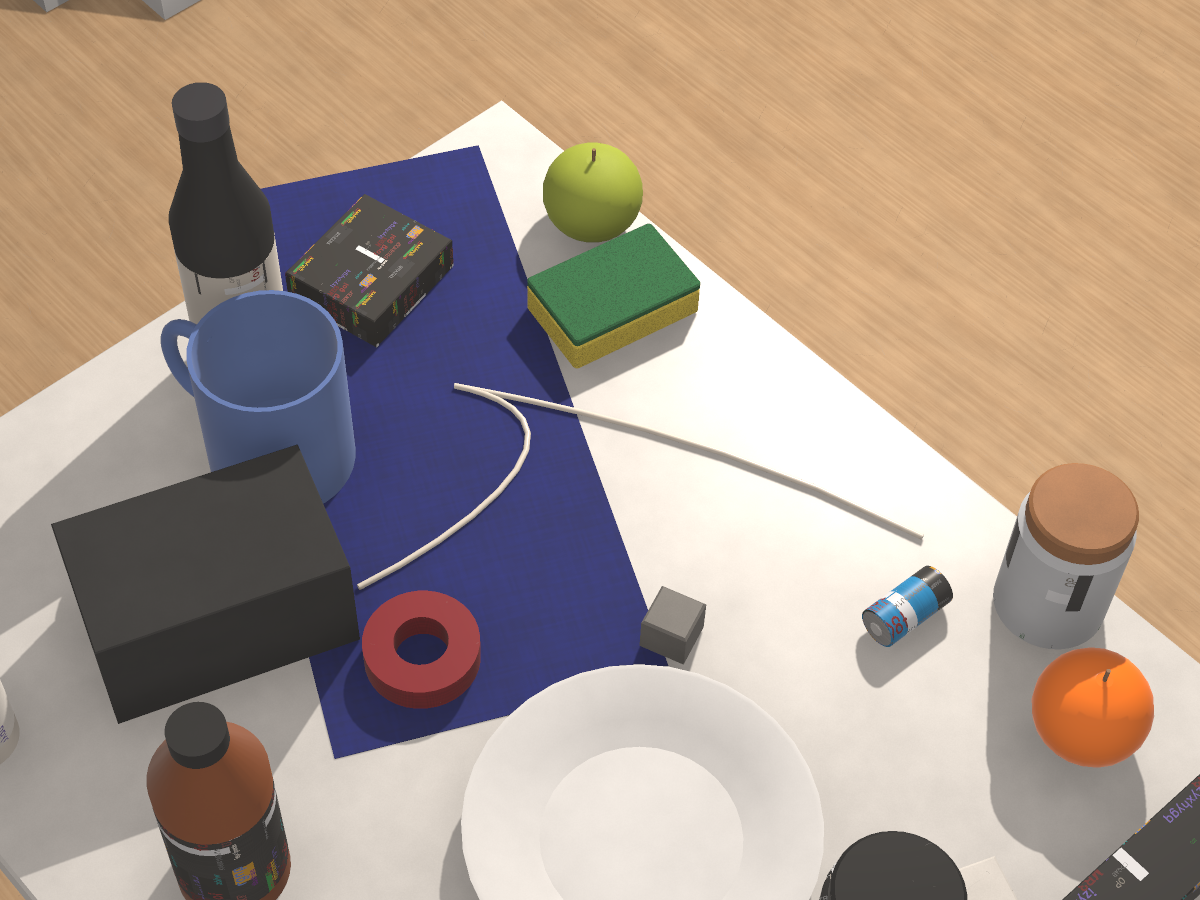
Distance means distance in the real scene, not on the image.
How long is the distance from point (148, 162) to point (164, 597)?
1.259 meters

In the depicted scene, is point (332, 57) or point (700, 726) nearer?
point (700, 726)

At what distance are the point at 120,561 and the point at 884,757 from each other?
1.458 feet

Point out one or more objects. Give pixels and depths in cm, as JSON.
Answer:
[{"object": "mug", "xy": [268, 371], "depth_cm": 131.0}, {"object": "box", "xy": [209, 582], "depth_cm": 116.3}]

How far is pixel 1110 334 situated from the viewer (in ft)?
7.257

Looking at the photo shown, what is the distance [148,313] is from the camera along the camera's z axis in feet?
7.212

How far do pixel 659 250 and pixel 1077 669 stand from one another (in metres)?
0.399

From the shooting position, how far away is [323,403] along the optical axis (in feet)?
4.007

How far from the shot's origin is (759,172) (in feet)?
7.664

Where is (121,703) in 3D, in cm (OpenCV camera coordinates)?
(-26.9, 14.3, 118.4)

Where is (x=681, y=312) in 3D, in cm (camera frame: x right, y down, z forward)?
(5.3, -9.0, 137.6)

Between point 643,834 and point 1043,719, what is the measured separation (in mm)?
232

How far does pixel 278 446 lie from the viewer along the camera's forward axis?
122.8 cm

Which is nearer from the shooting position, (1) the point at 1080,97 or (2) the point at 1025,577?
(2) the point at 1025,577

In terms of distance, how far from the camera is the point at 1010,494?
2089 mm

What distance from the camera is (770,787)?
1.173 metres

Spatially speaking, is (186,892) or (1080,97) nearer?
(186,892)

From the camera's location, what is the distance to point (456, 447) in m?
1.319
